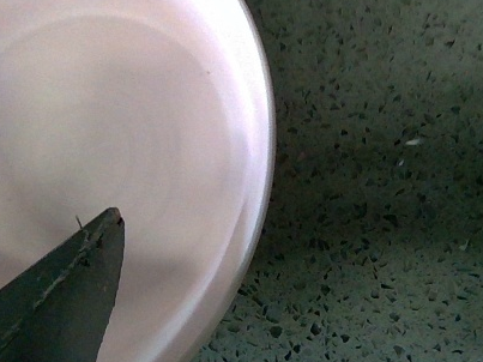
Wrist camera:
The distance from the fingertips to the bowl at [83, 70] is 8 cm.
